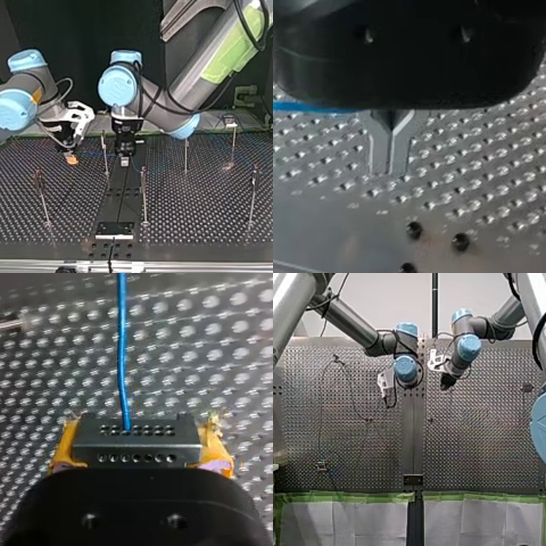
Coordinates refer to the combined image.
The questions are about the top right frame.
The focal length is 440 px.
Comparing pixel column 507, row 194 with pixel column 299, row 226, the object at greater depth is pixel column 507, row 194.
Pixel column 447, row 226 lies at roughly 295mm from the camera.
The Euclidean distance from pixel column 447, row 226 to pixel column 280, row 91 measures 182mm.
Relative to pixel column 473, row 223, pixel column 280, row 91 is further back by 68mm.
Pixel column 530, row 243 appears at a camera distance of 297mm.
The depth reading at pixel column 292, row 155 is 317mm.
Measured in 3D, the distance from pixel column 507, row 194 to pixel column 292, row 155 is 158mm.
